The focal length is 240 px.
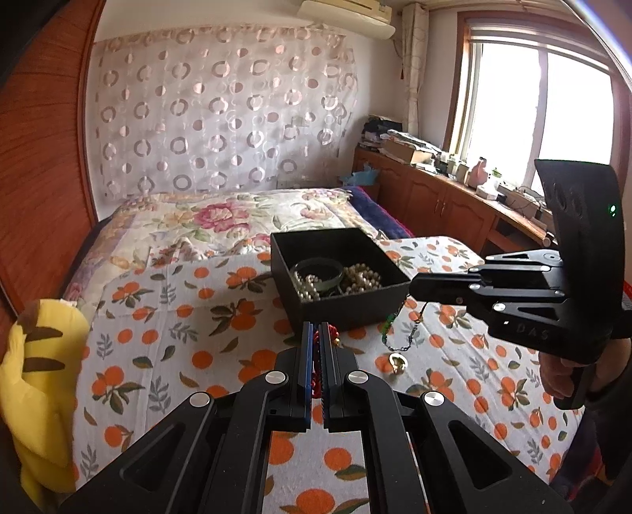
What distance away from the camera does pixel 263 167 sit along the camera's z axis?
1.939 m

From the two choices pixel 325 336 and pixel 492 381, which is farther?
pixel 492 381

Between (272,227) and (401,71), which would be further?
(401,71)

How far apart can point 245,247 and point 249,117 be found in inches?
57.77

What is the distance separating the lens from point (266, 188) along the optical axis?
2.062 m

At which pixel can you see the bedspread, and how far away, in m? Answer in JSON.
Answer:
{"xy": [190, 348], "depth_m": 0.211}

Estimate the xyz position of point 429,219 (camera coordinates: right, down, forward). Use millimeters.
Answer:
(788, -347, 1536)

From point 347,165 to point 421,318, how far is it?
7.208 ft

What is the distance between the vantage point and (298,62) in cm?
145.9

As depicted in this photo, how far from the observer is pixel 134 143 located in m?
1.336

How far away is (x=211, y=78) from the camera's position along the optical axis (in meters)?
1.306

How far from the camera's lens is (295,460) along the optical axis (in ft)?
0.468

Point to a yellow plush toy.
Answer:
(40, 380)

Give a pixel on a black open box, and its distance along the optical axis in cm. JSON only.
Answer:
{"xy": [354, 308], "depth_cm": 23.4}

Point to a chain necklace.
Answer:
(395,338)

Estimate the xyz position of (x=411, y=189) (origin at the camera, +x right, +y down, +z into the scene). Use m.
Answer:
(0.709, -0.592, 1.637)

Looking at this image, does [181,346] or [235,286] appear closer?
[181,346]

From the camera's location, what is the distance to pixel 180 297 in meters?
0.265

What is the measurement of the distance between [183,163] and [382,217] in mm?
1589

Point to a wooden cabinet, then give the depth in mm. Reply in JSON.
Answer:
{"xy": [446, 202], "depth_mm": 1370}

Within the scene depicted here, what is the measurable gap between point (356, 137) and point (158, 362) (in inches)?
93.44

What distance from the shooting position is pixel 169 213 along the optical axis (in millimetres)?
1012

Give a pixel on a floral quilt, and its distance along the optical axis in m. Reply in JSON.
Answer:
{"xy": [213, 222], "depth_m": 1.006}
